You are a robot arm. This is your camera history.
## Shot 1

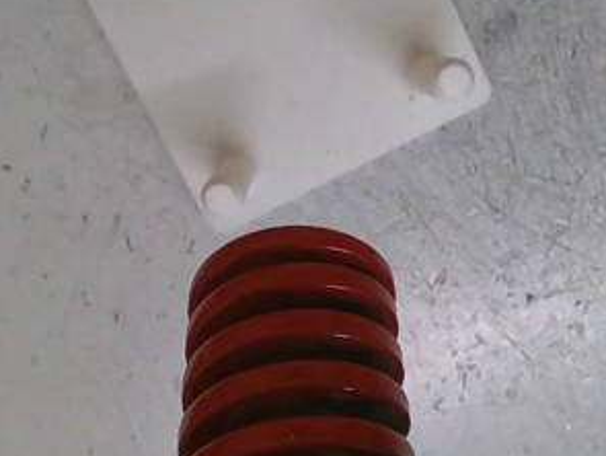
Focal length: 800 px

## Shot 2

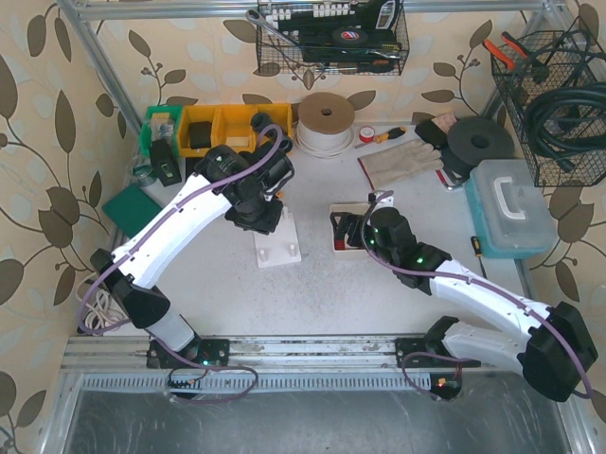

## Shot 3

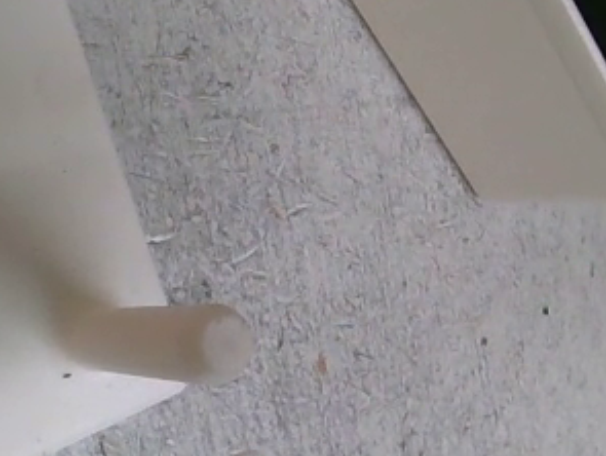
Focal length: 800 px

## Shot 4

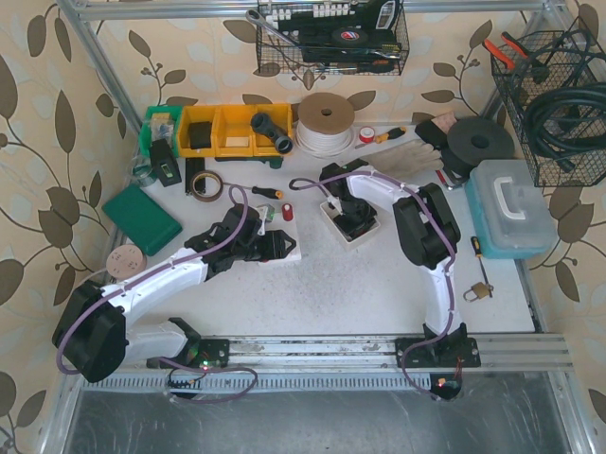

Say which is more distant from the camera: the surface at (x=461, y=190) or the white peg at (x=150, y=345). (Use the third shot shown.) surface at (x=461, y=190)
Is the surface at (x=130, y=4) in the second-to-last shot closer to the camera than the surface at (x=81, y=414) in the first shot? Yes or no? Yes.
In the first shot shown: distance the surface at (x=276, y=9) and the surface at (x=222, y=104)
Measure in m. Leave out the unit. 0.04
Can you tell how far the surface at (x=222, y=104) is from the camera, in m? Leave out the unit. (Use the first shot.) 0.31
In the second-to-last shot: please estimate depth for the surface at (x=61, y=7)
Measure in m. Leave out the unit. 0.18
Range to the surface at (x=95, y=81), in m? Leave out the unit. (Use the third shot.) 0.20
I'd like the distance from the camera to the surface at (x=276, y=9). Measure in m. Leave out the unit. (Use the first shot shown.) 0.30
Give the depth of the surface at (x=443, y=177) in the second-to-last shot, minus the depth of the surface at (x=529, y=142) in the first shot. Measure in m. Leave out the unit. -0.05
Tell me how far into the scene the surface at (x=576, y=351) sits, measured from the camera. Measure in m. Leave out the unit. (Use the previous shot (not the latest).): 0.30
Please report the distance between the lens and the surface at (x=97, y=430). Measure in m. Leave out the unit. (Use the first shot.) 0.35
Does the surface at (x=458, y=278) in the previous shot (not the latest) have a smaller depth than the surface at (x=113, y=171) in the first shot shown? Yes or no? Yes.
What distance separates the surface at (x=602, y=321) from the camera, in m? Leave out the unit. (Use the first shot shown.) 0.34
